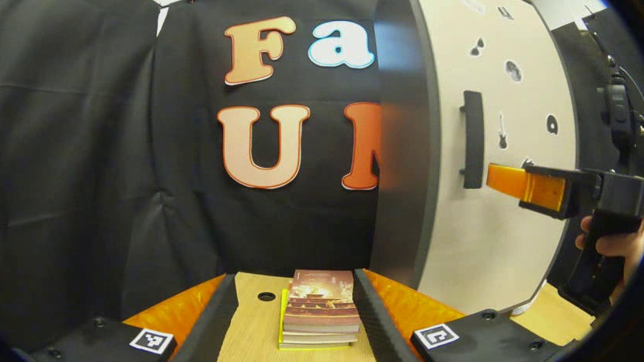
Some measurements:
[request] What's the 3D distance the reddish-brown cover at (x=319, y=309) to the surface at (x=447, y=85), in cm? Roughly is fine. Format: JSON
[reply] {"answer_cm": 55}
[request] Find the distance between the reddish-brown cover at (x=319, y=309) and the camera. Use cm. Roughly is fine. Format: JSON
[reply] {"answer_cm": 50}
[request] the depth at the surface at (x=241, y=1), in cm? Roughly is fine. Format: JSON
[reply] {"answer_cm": 76}
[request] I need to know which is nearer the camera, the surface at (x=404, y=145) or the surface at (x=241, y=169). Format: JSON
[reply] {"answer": "surface at (x=404, y=145)"}
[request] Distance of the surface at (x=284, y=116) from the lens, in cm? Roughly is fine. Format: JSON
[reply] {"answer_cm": 82}
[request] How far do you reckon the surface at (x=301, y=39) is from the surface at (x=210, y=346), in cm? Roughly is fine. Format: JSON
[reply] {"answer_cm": 101}
